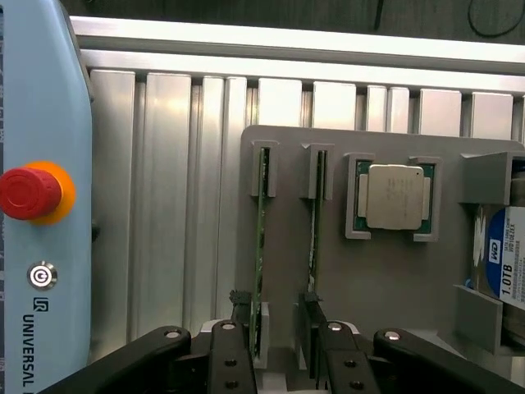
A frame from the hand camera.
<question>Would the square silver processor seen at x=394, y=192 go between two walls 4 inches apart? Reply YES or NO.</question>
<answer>YES.</answer>
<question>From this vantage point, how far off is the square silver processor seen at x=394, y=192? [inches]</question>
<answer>8.5</answer>
